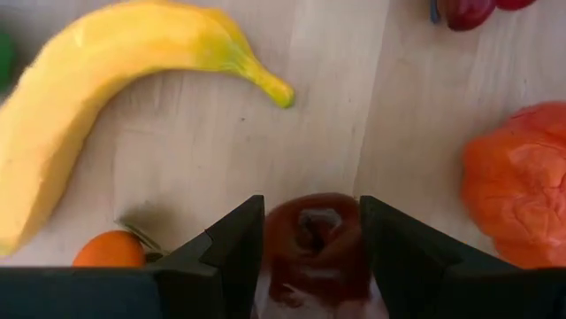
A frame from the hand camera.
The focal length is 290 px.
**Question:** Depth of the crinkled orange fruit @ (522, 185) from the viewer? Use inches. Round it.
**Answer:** 4 inches

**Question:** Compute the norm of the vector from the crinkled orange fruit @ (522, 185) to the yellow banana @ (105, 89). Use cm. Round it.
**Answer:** 18 centimetres

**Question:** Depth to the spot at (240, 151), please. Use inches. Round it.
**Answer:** 6 inches

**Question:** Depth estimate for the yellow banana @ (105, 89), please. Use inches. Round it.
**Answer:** 5 inches

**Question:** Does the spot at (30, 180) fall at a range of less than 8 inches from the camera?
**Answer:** yes

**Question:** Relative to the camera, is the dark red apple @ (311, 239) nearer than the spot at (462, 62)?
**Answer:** yes

